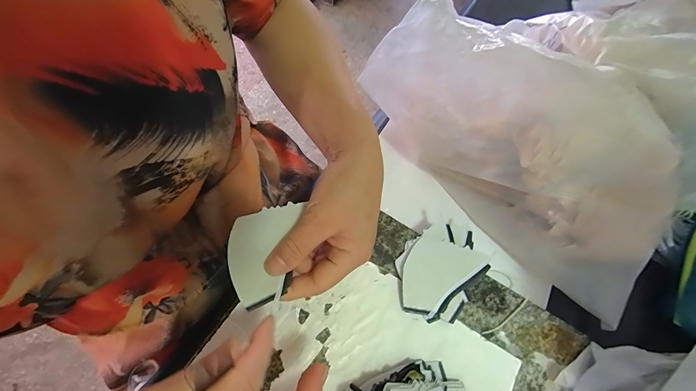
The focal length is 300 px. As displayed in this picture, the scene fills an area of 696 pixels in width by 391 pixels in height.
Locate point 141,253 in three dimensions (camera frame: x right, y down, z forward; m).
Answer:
(-0.183, 0.052, 0.262)

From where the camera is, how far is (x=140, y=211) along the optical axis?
24.5 cm

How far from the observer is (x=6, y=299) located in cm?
20.1

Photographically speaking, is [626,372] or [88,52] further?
[626,372]

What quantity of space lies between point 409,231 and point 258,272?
0.531ft

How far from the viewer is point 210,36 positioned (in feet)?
0.724

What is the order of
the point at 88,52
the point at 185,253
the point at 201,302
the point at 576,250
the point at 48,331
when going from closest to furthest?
the point at 88,52, the point at 576,250, the point at 185,253, the point at 201,302, the point at 48,331

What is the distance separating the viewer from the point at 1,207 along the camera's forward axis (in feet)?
0.556

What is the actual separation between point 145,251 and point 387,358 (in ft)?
0.776

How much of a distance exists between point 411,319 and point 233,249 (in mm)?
176

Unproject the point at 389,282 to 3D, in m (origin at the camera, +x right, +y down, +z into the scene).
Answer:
(0.041, 0.087, 0.294)

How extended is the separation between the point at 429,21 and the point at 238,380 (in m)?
0.265

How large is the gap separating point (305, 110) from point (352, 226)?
125 mm

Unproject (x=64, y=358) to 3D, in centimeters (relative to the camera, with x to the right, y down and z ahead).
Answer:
(-89.0, 51.2, 92.9)

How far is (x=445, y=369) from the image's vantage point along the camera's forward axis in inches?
10.41

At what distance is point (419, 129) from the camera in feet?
1.022

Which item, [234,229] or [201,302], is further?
[201,302]

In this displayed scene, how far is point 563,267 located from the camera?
0.294m

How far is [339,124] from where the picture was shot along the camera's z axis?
0.257m

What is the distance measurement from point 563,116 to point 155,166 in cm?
33.0

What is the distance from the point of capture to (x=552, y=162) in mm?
255

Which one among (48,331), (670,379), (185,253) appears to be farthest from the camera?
(48,331)

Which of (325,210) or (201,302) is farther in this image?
(201,302)
